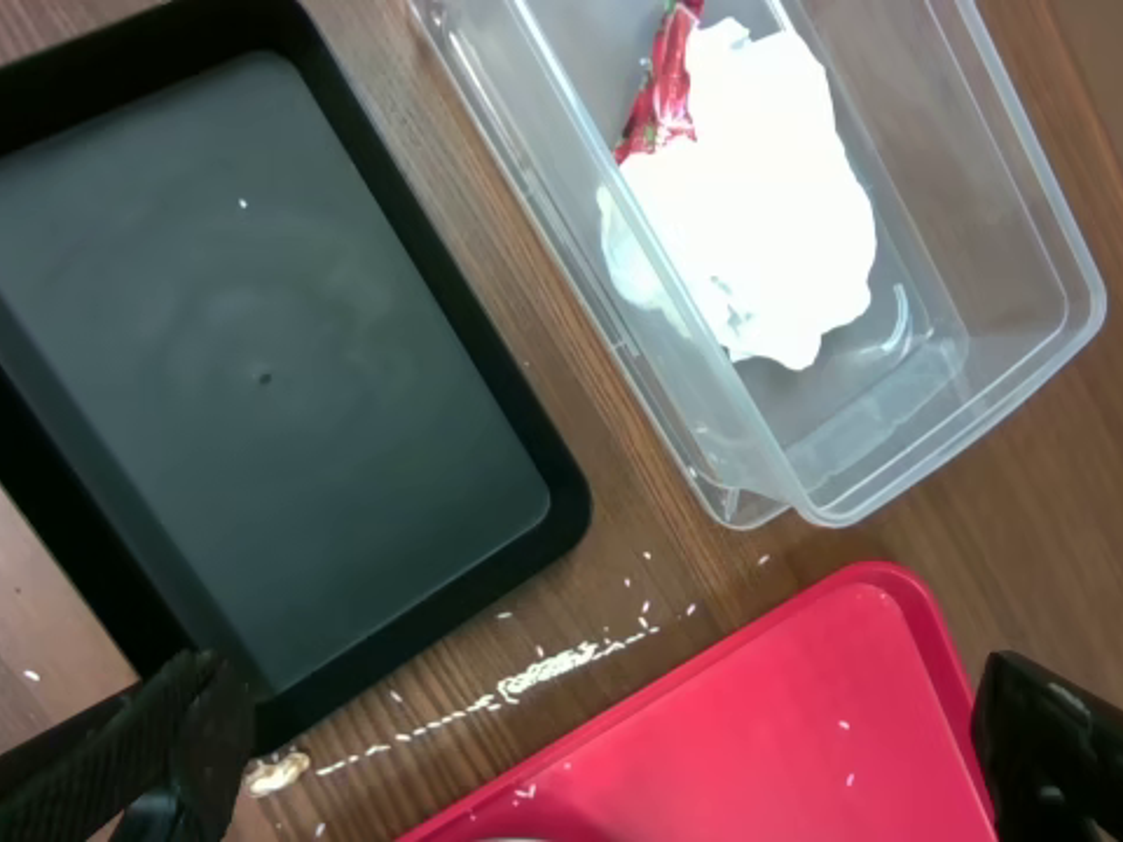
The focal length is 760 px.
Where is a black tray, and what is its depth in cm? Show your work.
Pixel: (167, 288)
Edges: (22, 61), (416, 650)
Size in the image = sqrt((416 - 22)^2 + (650 - 61)^2) = 709 px
Real size ≈ 27.6 cm
Depth = focal length * real size / size in the image = 760 * 27.6 / 709 = 29.6 cm
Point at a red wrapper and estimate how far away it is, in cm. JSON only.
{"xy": [660, 120], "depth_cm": 36.1}
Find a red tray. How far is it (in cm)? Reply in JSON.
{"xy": [794, 740], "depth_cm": 40.5}
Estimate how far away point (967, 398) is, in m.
0.337
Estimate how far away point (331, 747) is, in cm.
34.0
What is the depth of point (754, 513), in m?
0.400
